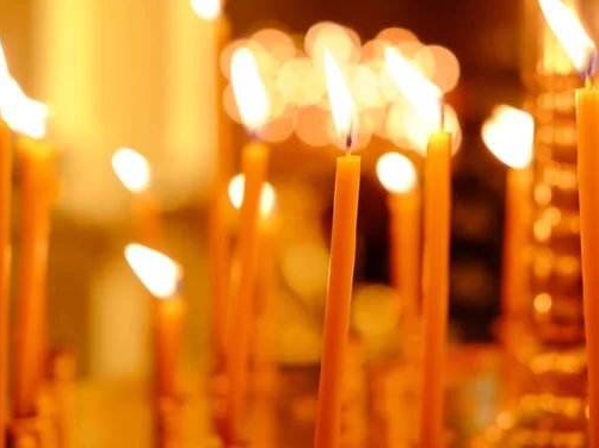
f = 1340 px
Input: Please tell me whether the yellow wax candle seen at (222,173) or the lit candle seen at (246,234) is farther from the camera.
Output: The yellow wax candle sits farther back.
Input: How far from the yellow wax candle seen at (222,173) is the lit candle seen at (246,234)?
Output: Looks like 85mm.
